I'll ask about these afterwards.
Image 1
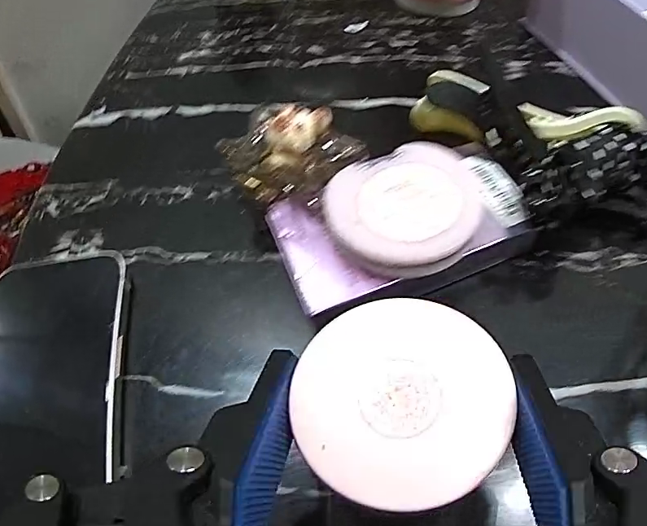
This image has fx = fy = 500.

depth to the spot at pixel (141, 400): 16.3 cm
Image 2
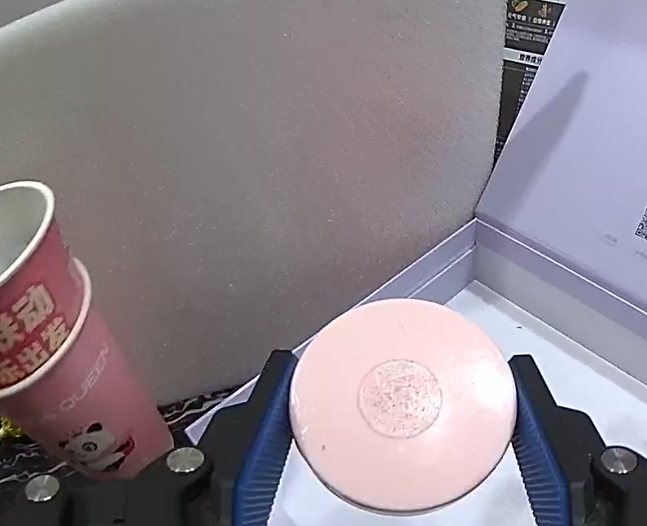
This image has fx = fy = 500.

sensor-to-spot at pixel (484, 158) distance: 29.0 cm
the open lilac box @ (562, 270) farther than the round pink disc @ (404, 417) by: 16.9 cm
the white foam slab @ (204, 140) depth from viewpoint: 22.2 cm
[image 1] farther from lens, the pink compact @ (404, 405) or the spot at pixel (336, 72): the spot at pixel (336, 72)
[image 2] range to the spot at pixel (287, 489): 25.9 cm
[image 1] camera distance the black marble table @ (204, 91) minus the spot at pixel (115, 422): 10.7 cm
